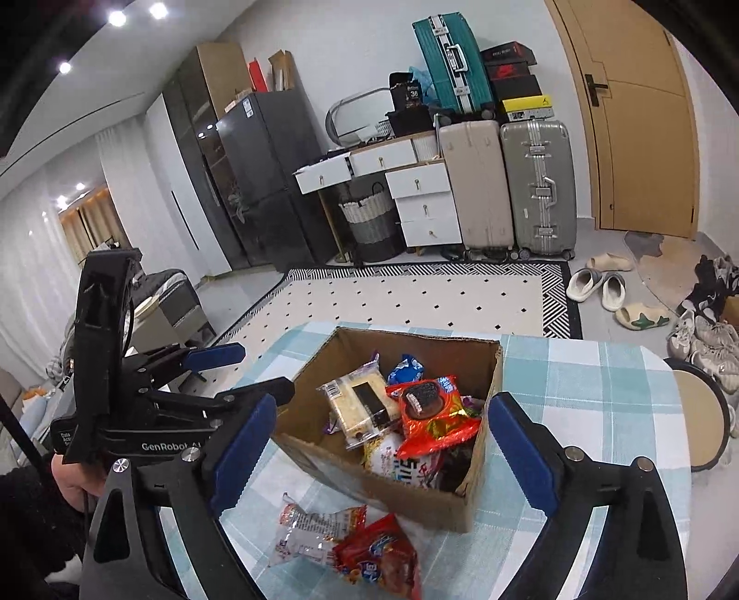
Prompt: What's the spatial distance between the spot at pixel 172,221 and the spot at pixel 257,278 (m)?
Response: Just about 1.91 m.

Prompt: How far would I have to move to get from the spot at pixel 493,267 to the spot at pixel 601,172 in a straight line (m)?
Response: Looks like 1.29 m.

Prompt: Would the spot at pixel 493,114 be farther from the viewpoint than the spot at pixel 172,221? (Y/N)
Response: N

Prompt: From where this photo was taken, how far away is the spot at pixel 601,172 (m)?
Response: 1.45 m.

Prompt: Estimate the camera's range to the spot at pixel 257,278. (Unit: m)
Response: Maybe 2.73 m.

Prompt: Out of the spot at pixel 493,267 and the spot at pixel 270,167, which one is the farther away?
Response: I think the spot at pixel 270,167.

